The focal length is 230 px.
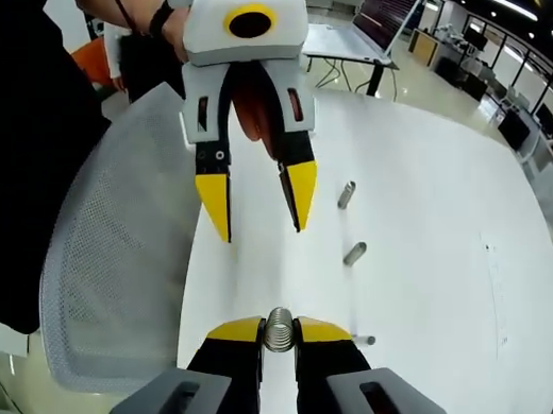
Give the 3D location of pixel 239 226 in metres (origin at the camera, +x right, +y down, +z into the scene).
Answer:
(-0.054, 0.029, 0.331)

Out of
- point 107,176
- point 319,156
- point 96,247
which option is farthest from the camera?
point 319,156

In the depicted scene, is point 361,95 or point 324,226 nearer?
point 324,226

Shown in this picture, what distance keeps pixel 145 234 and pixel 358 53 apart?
0.60 metres

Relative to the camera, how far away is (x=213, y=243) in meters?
0.32

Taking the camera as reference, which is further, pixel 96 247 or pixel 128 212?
pixel 128 212

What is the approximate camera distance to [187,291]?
274mm

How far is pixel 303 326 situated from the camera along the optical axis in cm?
9.5

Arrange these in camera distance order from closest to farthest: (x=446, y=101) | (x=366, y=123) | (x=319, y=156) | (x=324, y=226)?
1. (x=324, y=226)
2. (x=319, y=156)
3. (x=366, y=123)
4. (x=446, y=101)

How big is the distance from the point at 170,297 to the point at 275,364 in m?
0.20

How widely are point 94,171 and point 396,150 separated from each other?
558 mm

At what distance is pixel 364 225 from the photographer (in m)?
0.34

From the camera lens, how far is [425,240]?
32.9 centimetres

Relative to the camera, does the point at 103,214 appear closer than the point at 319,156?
Yes

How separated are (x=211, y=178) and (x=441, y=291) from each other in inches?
14.84

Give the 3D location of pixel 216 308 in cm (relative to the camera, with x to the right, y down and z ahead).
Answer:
(-7.8, 13.1, 26.5)

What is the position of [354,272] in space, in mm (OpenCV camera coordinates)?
(112, 92, 298)

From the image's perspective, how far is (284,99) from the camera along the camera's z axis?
0.459 ft

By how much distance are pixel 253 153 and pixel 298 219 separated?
29.1cm

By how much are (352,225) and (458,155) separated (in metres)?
0.46

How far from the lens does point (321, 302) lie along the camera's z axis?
27.5 centimetres

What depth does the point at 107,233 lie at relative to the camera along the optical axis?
0.23m

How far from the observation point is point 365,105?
0.55m
